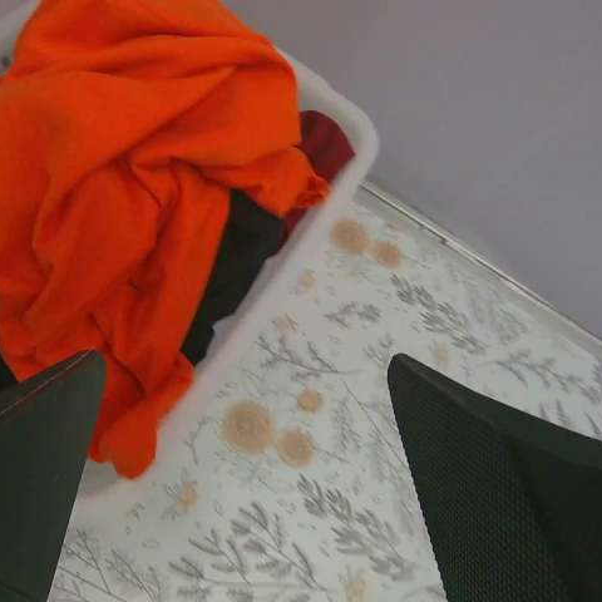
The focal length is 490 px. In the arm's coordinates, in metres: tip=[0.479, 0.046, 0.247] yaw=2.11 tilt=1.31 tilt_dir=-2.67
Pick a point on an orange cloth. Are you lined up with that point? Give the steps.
Orange cloth: pixel (69, 197)
Going straight down, the gripper lands at: (188, 435)
Gap right in the picture ≈ -0.072 m
Gap up in the picture ≈ 0.102 m
Picture right, in the arm's axes = (cos(yaw), sin(yaw)) = (cos(2.11), sin(2.11)) = (-0.513, 0.858)
Picture up, in the arm's axes = (-sin(yaw), cos(yaw)) = (-0.858, -0.513)
Move = gap right × picture right + gap up × picture up = -0.072 × (-0.513, 0.858) + 0.102 × (-0.858, -0.513) = (-0.051, -0.114) m
New position = tip + move = (0.479, 0.046) + (-0.051, -0.114) = (0.428, -0.068) m
Length of the move = √((-0.051)² + (-0.114)²) = 0.125 m
Lined up (within 0.02 m)? 0.125 ≥ 0.02, so no
